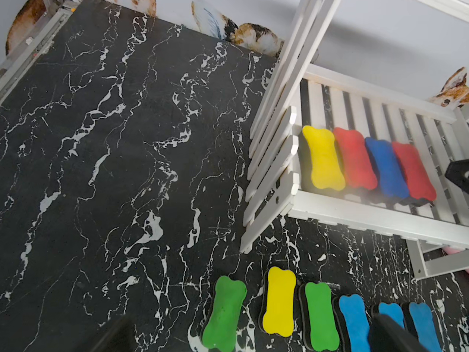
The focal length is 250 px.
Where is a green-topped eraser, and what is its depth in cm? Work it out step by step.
Location: (219, 332)
Edge pixels: (212, 311), (239, 318)
Size in the image = √((239 − 212)² + (318 − 311)²) = 28 px
Actual size ≈ 3.1 cm
Distance = focal length × actual size ÷ size in the image = 250 × 3.1 ÷ 28 = 27.7 cm
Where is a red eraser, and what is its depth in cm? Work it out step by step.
Location: (358, 171)
Edge pixels: (346, 130), (363, 187)
Size in the image = √((363 − 346)² + (187 − 130)²) = 59 px
Actual size ≈ 6.5 cm
Distance = focal length × actual size ÷ size in the image = 250 × 6.5 ÷ 59 = 27.5 cm
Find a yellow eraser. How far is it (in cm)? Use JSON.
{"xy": [326, 175], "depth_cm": 23.9}
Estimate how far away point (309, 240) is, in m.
0.376
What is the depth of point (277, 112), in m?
0.290
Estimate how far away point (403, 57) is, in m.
0.560
